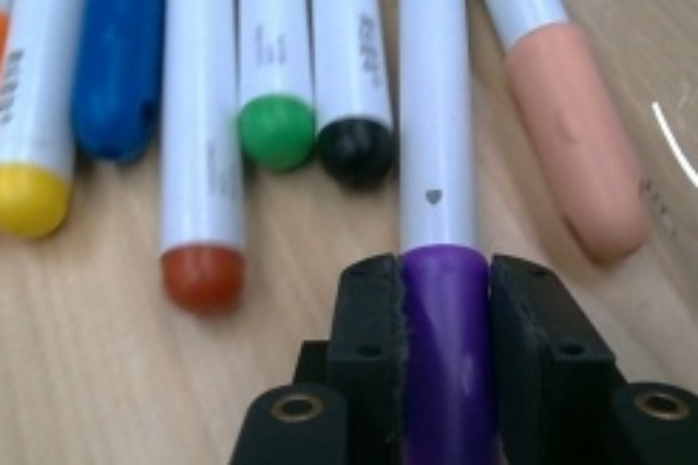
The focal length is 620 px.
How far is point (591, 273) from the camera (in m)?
0.122
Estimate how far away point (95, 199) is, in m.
0.128
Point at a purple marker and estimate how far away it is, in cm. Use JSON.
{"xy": [449, 440], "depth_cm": 8.3}
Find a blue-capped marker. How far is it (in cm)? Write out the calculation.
Location: (117, 80)
Opposite edges: (80, 37), (160, 45)
Span in pixels = √((160 − 80)² + (45 − 37)²) = 80 px
True span ≈ 1.6 cm
Distance = focal length × true span ÷ span in pixels = 620 × 1.6 ÷ 80 = 12.4 cm
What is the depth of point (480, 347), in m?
0.089
